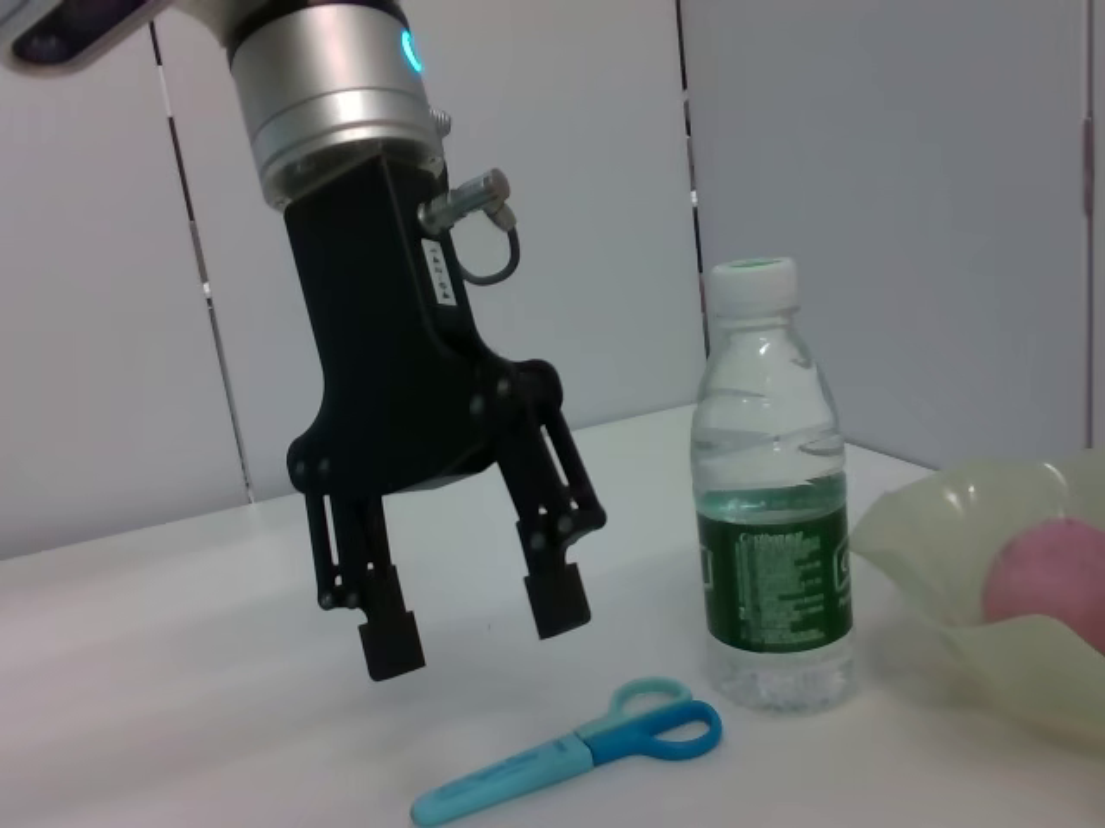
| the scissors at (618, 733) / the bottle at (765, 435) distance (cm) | 13 |
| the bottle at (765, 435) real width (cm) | 6 |
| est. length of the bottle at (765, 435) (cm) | 18 |
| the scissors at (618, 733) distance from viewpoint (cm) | 40 |
